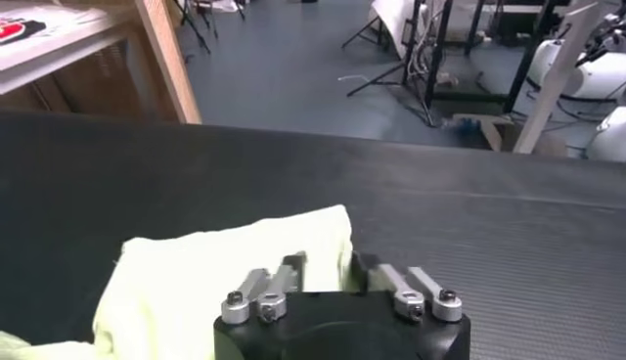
[request] I need the actual distance from the spot at pixel (258, 110) to the spot at pixel (153, 66), not the on-screen one. I need it in cm.
[reply] Somewhere around 117.8 cm.
[request] distance from camera to the spot at pixel (153, 66)? I need it in cm.
[reply] Estimated at 98.9 cm.
[request] Estimate how far from the lens the spot at pixel (430, 174) is. I need it in cm.
[reply] It's roughly 30.1 cm from the lens.
[request] Tell me the distance from the viewpoint to the spot at pixel (258, 110). I need it in cm.
[reply] 215.3 cm.
